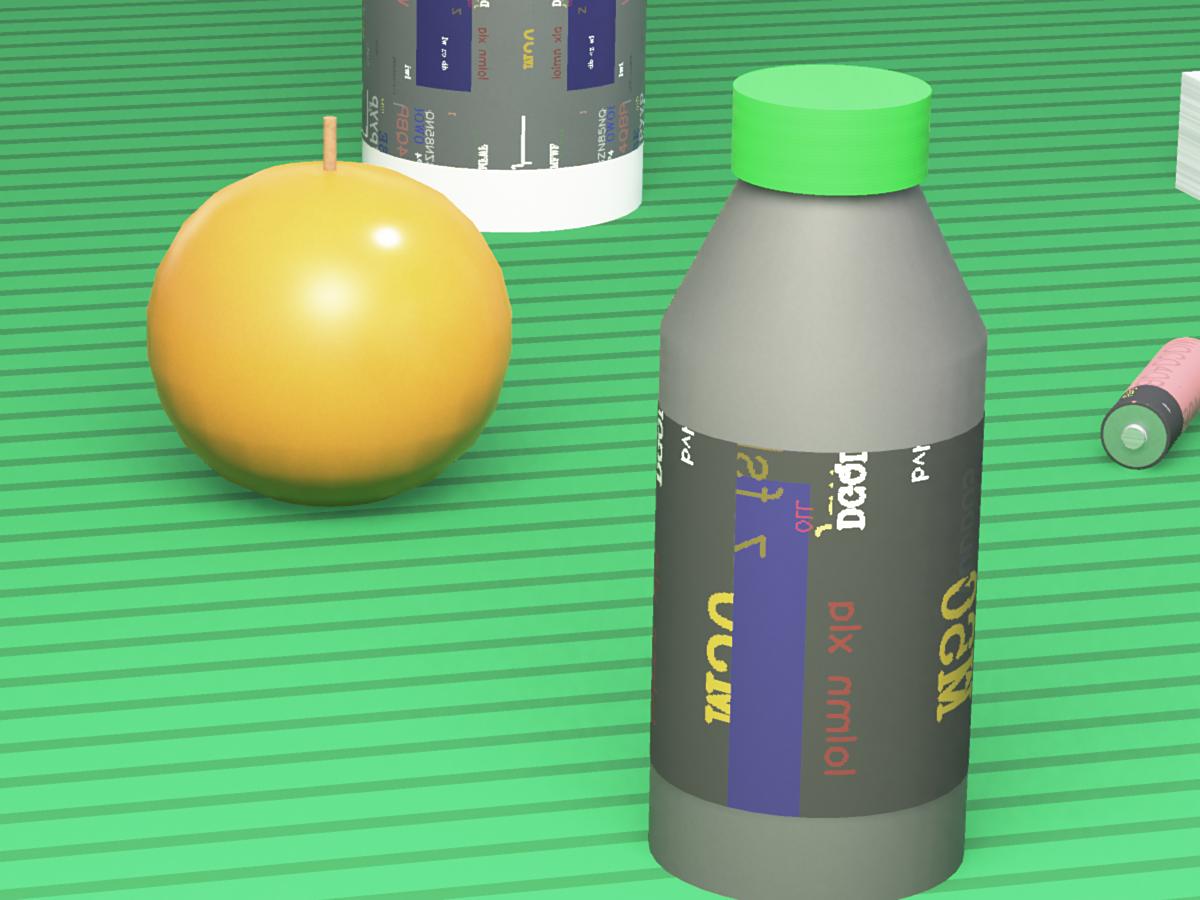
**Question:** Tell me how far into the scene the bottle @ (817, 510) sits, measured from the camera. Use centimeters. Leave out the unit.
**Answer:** 70.7

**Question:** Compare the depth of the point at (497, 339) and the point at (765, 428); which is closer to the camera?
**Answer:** point at (765, 428)

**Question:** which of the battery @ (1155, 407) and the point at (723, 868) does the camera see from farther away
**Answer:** battery @ (1155, 407)

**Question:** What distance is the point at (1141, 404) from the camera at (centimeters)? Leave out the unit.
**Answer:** 93.8

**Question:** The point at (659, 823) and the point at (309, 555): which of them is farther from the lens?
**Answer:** point at (309, 555)

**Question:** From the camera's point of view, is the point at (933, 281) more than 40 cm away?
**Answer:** yes

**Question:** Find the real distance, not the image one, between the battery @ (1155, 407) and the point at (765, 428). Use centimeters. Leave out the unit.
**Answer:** 24.8

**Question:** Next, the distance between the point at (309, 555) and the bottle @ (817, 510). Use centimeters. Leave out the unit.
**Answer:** 19.6

